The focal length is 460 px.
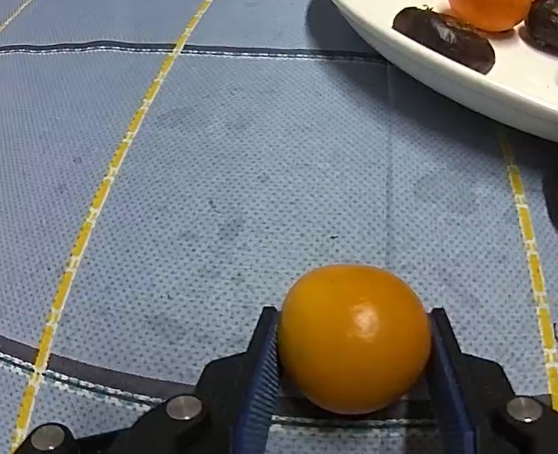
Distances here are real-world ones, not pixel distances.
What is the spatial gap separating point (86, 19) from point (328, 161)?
19.9 centimetres

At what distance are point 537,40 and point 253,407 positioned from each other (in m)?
0.23

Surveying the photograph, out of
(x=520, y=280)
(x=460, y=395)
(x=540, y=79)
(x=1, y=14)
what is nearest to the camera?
(x=460, y=395)

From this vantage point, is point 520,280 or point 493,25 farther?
point 493,25

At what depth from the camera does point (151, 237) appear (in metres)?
0.15

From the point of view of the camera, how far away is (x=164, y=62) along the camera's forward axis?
0.715 feet

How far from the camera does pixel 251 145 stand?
179mm

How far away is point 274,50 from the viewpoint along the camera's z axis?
219mm

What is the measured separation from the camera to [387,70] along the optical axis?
0.674 ft

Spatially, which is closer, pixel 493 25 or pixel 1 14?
pixel 493 25

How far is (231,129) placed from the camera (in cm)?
18.6

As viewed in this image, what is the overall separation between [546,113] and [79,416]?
178 mm

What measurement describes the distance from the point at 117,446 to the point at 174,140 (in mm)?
130

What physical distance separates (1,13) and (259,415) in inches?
13.70

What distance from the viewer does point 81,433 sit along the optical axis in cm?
11.5

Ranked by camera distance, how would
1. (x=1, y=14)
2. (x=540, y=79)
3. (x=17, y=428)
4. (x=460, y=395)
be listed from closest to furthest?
(x=460, y=395)
(x=17, y=428)
(x=540, y=79)
(x=1, y=14)

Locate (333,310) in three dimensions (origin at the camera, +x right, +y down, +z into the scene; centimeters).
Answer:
(1.2, 1.9, 10.1)

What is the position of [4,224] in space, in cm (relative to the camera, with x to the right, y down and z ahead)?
(-11.1, 0.0, 16.2)

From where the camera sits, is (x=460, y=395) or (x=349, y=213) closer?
(x=460, y=395)

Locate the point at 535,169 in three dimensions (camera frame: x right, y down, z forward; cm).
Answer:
(10.3, -2.3, 16.4)

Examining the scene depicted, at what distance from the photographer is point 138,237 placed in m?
0.15

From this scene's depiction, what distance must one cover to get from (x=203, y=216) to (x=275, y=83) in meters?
0.08

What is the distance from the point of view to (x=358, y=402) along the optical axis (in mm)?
99
